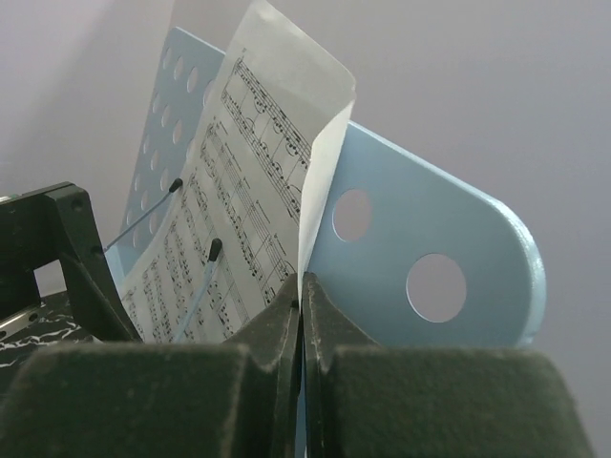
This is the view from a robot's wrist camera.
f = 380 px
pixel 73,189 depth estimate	0.237 m.
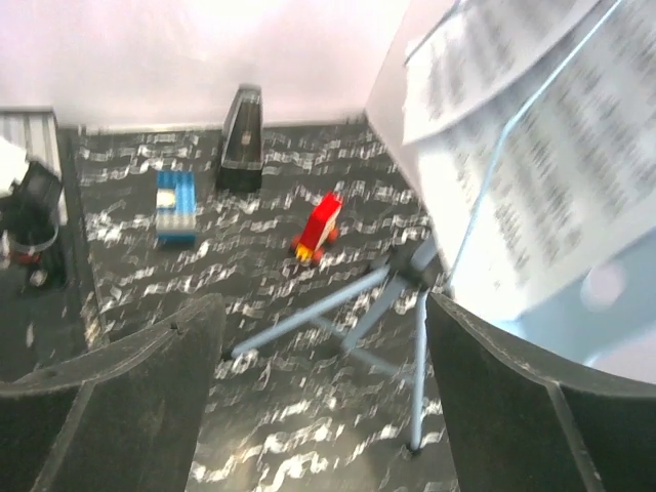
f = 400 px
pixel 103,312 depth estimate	0.607 m.
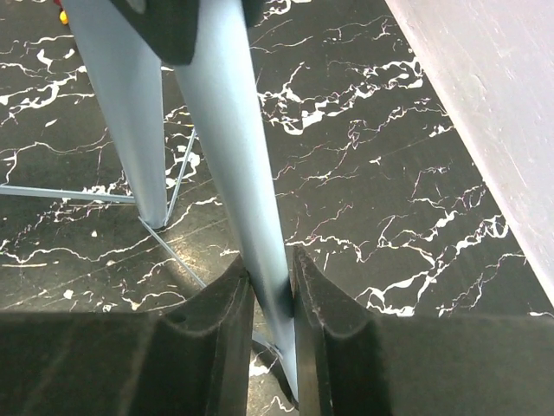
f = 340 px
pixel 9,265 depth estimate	0.250 m.
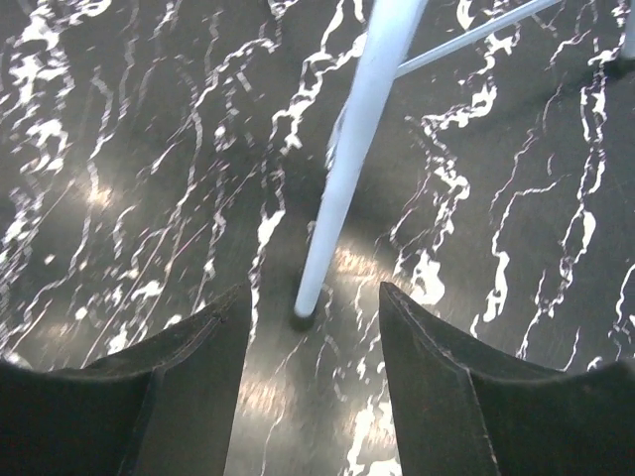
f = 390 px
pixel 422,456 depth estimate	0.088 m.
